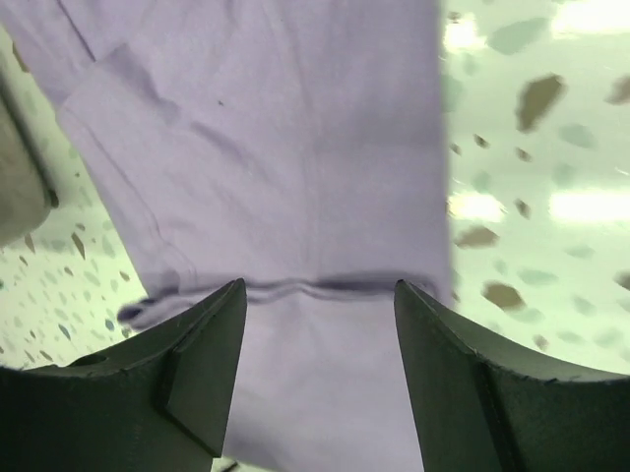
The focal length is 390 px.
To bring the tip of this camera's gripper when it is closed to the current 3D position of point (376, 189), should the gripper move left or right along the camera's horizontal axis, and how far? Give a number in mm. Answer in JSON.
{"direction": "right", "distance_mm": 31}

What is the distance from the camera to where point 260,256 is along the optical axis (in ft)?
0.873

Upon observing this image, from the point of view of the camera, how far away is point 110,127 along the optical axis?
26.5 centimetres

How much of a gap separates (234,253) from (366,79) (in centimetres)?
14.8

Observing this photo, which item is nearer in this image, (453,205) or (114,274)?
(453,205)

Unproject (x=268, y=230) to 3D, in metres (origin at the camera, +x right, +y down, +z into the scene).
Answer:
(-0.036, -0.008, 0.254)

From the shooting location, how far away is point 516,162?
0.591ft

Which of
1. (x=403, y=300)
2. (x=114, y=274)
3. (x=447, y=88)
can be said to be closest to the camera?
(x=403, y=300)

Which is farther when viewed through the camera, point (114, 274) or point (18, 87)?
point (114, 274)

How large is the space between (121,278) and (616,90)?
363mm

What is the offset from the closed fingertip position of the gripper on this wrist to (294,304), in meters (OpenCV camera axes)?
(-0.019, 0.026, 0.126)

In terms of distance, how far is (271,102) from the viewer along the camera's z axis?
0.698 ft

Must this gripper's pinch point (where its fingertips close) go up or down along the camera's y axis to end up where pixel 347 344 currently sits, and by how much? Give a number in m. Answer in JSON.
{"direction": "down", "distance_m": 0.054}

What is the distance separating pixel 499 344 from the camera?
0.084 m

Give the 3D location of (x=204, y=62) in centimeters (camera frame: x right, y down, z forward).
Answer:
(-6.7, -10.1, 21.7)

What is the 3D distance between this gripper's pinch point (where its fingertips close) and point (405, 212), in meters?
0.085

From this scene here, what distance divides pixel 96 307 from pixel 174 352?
36.0 centimetres

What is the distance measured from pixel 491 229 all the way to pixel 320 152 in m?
0.100

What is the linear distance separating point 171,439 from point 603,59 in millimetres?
195

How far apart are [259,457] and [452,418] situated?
36.7cm

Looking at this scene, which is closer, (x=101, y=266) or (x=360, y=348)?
(x=360, y=348)

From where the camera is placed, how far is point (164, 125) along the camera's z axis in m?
0.247

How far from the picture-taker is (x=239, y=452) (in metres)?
0.400

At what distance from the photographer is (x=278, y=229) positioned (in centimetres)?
25.0

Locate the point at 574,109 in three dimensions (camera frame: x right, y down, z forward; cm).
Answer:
(10.7, -5.6, 16.2)

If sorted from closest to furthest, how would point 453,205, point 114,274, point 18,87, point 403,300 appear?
point 403,300, point 453,205, point 18,87, point 114,274

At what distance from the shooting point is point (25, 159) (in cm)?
30.0
